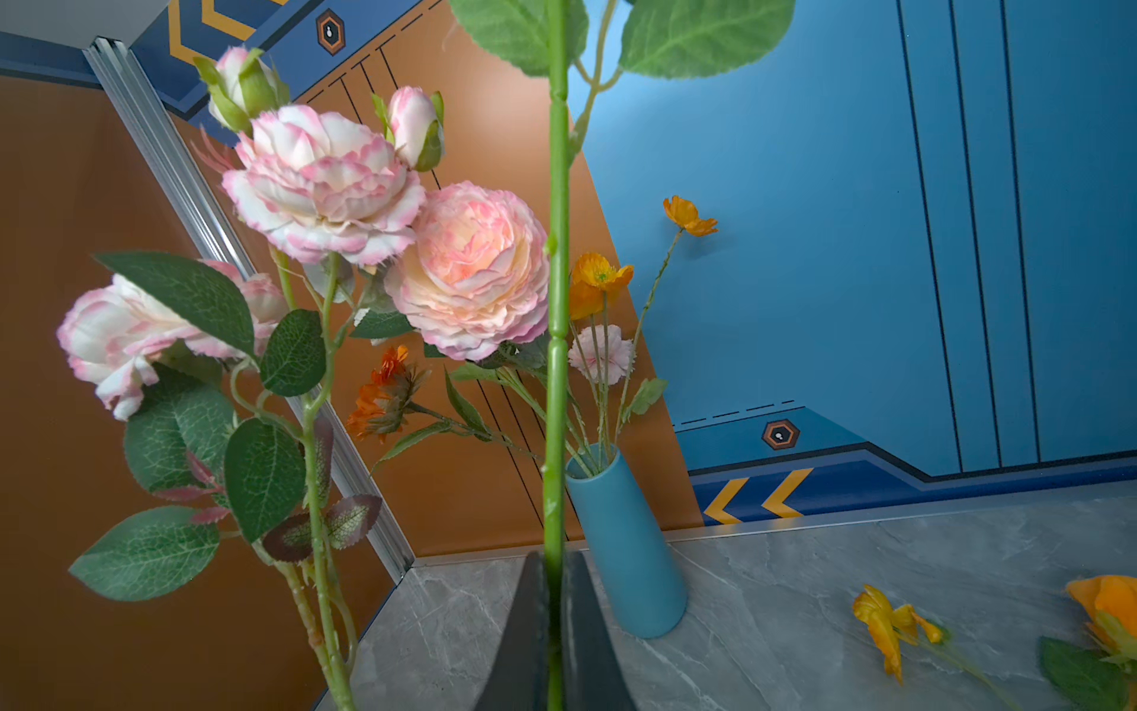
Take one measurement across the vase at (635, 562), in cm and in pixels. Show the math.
Real span ≈ 21.0 cm
Edge pixels: (601, 472), (662, 634)
Apparent span = √((662 - 601)² + (634 - 472)²) = 173 px
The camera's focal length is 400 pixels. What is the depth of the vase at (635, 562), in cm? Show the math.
Distance from the camera = focal length · real span / apparent span = 400 · 21.0 / 173 = 48.6 cm
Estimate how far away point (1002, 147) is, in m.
0.39
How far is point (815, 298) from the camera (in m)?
0.48
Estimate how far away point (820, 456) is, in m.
0.54
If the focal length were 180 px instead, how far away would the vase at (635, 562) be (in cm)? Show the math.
Distance from the camera = focal length · real span / apparent span = 180 · 21.0 / 173 = 21.8 cm
